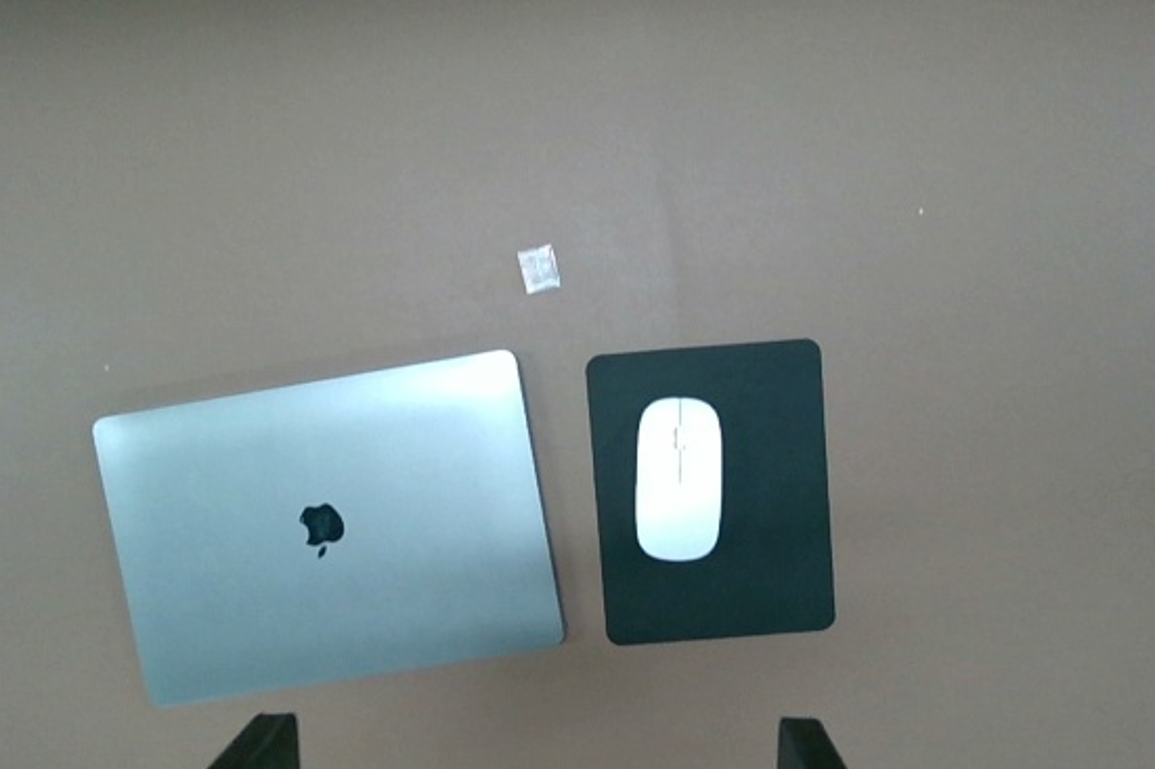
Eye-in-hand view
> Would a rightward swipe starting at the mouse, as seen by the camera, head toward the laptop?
no
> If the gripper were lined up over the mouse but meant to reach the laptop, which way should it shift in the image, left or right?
left
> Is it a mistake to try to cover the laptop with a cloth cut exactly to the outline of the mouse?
yes
